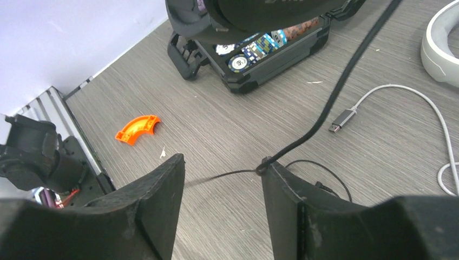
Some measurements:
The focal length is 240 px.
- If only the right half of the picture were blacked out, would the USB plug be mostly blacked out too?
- Yes
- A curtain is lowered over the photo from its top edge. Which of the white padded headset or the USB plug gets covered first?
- The white padded headset
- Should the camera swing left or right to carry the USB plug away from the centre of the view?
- Left
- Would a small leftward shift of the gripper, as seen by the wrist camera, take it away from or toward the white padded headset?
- Away from
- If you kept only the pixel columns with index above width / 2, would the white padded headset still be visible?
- Yes
